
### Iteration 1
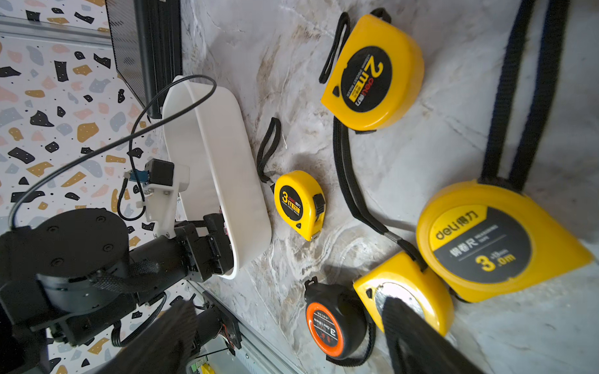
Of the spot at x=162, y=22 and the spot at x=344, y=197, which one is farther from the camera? The spot at x=162, y=22
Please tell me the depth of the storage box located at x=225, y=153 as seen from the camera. 24.9 centimetres
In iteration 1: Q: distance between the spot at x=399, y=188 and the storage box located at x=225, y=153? 18.3 centimetres
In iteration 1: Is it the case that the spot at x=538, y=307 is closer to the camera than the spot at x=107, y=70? Yes

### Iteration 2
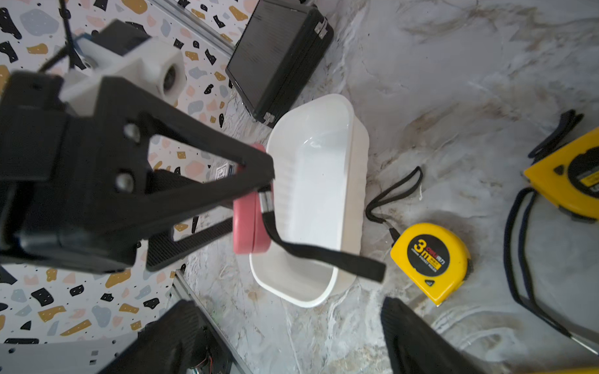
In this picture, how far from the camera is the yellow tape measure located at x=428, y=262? 20.3 centimetres
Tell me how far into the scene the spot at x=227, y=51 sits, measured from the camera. 74.5 centimetres
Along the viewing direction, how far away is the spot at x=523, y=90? 20.5 centimetres
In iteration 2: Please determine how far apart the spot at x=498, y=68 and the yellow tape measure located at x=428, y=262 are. 18.7 centimetres
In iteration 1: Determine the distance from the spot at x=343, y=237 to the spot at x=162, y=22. 41.0 centimetres
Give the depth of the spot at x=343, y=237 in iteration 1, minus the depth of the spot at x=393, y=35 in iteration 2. -10.3 centimetres
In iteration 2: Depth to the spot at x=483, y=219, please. 20.5 centimetres
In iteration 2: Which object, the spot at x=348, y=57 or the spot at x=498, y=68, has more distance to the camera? The spot at x=348, y=57
